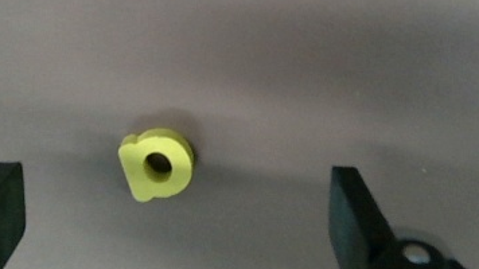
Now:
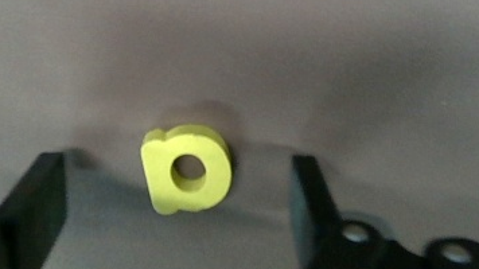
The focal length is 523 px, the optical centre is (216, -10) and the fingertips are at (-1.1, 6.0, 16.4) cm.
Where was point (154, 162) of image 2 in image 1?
[129, 160]
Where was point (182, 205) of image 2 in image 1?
[156, 193]
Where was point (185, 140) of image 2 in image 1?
[152, 142]
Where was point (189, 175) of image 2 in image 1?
[159, 168]
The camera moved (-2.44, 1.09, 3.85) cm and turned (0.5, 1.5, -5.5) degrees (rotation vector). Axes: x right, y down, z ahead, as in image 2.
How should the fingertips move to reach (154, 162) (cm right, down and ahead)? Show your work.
In image 1: (129, 160)
Lens distortion: small
Corrected for the turn = (129, 160) rotated by (-0.5, -1.5, 5.5) degrees = (98, 156)
Disparity in x = 98 − 154 = -56 px
Pixels from centre = 98 − 216 = -118 px
Depth = (focal length × move right − pixels from centre × move ahead) / disparity = (523 × (-2.44) − (-118) × 3.85) / (-56) = (-1276.12 − (-454.3)) / (-56) = -821.82 / (-56) = 14.7 cm
Right of the camera = (x − centre x) × depth / focal length = (154 − 216) × 14.7 / 523 = -1.7 cm
Down from the camera = (y − centre y) × depth / focal length = (162 − (-10)) × 14.7 / 523 = 4.8 cm
Offset = (right, down, depth) − fingertips = (-1.7, 4.8, 14.7) − (-1.1, 6.0, 16.4) = (-0.6, -1.2, -1.7) cm
Would the fingertips close on that exact spot? maybe
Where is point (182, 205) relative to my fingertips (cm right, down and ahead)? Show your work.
In image 1: (156, 193)
Lens distortion: small
Corrected for the turn = (156, 193) rotated by (-0.5, -1.5, 5.5) degrees = (122, 192)
Disparity in x = 122 − 182 = -60 px
Pixels from centre = 122 − 216 = -94 px
Depth = (focal length × move right − pixels from centre × move ahead) / disparity = (523 × (-2.44) − (-94) × 3.85) / (-60) = (-1276.12 − (-361.9)) / (-60) = -914.22 / (-60) = 15.2 cm
Right of the camera = (x − centre x) × depth / focal length = (182 − 216) × 15.2 / 523 = -1.0 cm
Down from the camera = (y − centre y) × depth / focal length = (205 − (-10)) × 15.2 / 523 = 6.2 cm
Offset = (right, down, depth) − fingertips = (-1.0, 6.2, 15.2) − (-1.1, 6.0, 16.4) = (0.1, 0.2, -1.2) cm
Would the fingertips close on that exact spot? yes
